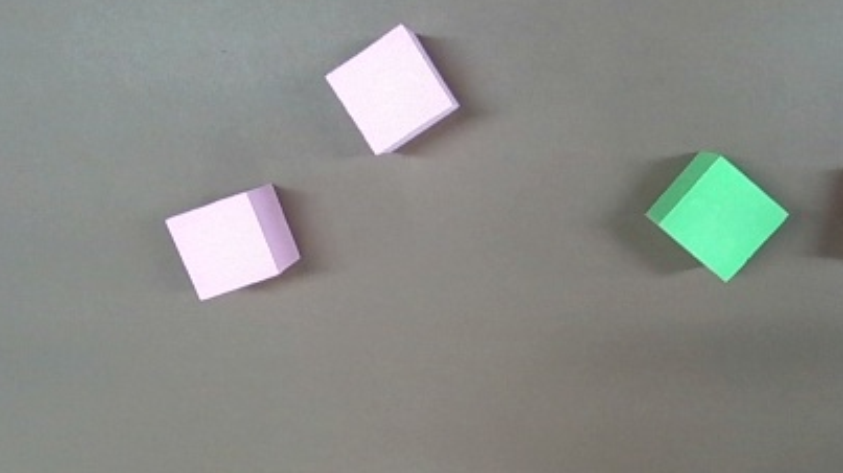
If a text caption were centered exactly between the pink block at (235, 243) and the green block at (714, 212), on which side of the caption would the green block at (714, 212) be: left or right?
right
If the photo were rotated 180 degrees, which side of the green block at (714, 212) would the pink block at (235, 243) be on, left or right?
right
